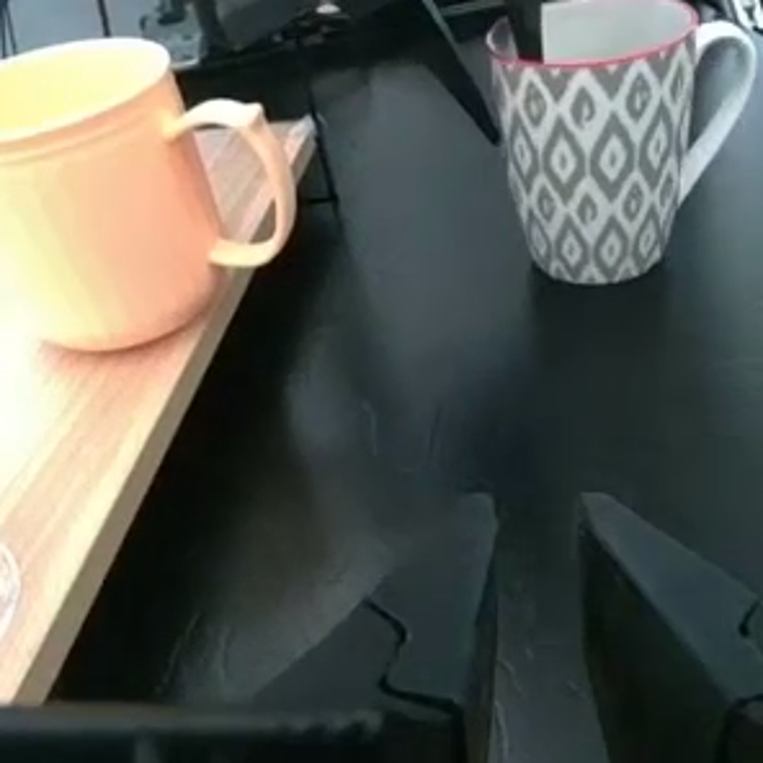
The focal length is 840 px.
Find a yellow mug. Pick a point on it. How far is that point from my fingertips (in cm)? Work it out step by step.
Where the fingertips would meet: pixel (537, 539), depth ≈ 11.0 cm
Yellow mug: pixel (55, 140), depth ≈ 24.9 cm
Ahead = object depth - fingertip depth = 24.9 - 11.0 = 13.9 cm
Right of the fingertips ≈ -13.2 cm
Down from the fingertips ≈ -9.5 cm
Straight-line distance = √(ahead² + right² + down²) = √(13.9² + (-13.2)² + (-9.5)²) = 21.4 cm
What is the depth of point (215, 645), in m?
0.259
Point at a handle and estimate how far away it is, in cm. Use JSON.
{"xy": [233, 114], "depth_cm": 26.9}
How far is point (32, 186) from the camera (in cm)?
25.5
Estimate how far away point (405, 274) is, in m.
0.410
